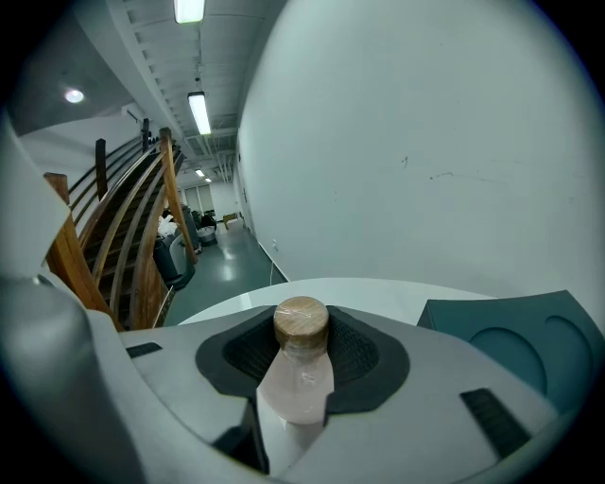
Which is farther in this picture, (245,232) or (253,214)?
(245,232)

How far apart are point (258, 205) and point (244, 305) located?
6.052ft

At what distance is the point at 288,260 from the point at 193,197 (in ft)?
15.091

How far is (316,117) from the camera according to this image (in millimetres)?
438

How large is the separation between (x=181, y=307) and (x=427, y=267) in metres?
2.139

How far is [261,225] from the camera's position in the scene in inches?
81.72

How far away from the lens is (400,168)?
10.21 inches

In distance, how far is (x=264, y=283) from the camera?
5.870ft

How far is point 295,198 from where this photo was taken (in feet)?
2.589

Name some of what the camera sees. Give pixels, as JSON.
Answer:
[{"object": "small bottle", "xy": [301, 375]}]

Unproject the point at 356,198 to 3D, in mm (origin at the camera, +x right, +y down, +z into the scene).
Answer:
(160, -125, 401)

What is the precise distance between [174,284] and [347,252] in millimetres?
2173

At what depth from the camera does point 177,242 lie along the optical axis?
1640 mm

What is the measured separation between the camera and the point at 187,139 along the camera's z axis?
2.204 metres

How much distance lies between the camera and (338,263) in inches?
22.43

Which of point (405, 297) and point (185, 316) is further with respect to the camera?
point (185, 316)

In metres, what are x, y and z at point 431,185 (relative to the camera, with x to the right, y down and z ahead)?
(0.249, -0.105, 0.212)

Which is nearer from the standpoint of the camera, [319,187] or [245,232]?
[319,187]
